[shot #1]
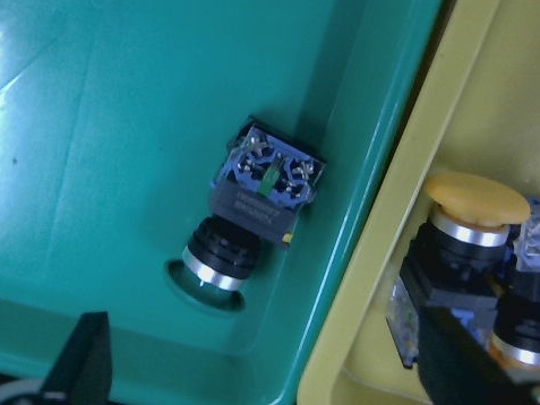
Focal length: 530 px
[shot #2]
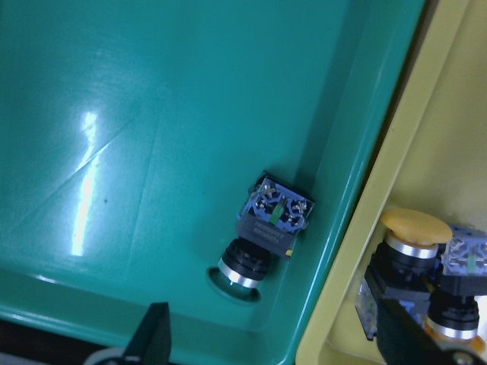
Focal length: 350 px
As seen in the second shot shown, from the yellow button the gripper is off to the left.
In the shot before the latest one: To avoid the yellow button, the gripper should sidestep left.
